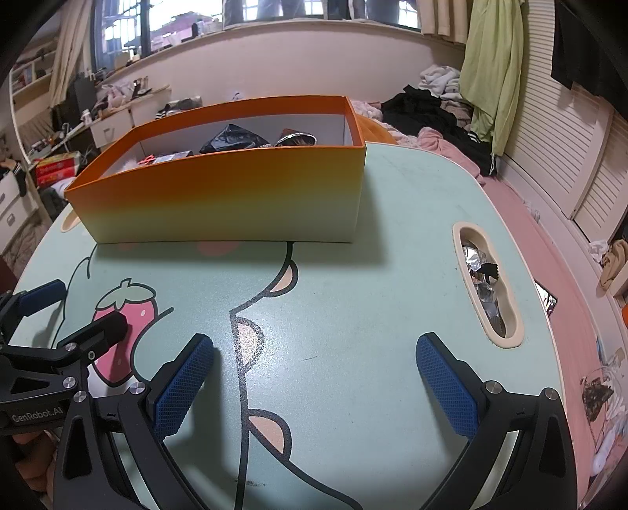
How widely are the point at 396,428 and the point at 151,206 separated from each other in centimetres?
19.1

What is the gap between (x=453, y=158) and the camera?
0.595m

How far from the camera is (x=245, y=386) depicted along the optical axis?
101mm

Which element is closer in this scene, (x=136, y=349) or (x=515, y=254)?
(x=136, y=349)

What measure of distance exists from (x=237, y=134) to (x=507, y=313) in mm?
241

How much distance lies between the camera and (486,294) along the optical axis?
132 millimetres

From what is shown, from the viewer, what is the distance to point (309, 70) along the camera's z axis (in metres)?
1.005

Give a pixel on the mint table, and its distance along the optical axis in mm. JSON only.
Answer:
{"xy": [373, 314], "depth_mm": 125}

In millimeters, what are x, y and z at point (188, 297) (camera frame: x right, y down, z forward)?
(-75, 18, 131)

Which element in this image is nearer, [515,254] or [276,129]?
[515,254]

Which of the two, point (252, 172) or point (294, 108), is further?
point (294, 108)

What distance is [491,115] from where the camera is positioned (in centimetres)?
66.2

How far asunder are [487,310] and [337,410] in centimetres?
11.1

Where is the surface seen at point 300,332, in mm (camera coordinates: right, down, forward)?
(-7, 33, 119)

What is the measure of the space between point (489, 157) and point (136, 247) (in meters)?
1.129

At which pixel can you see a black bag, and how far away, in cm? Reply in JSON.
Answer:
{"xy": [232, 139], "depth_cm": 16.7}

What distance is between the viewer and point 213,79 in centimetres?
102.3

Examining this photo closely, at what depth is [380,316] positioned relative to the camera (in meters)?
0.124

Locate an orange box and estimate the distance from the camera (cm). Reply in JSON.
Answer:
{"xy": [232, 196], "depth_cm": 12.9}

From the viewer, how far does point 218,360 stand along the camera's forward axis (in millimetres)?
108
